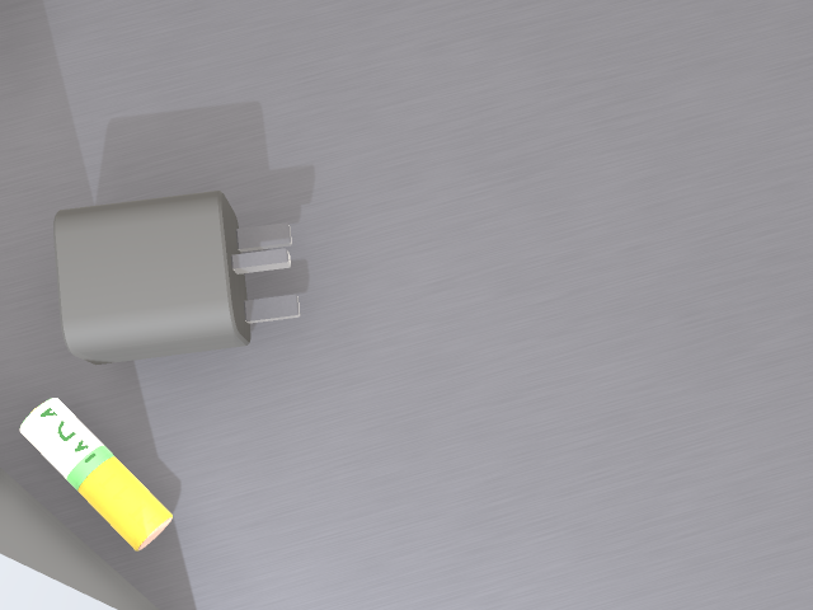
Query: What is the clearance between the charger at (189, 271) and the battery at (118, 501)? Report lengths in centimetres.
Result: 1.5
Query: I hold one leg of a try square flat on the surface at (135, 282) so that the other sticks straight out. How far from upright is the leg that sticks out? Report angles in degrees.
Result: 0
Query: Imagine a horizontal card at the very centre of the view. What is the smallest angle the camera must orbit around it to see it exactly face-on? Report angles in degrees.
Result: 10
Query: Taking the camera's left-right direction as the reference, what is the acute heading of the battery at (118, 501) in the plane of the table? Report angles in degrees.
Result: 44
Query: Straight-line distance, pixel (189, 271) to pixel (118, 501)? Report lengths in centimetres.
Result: 7.1
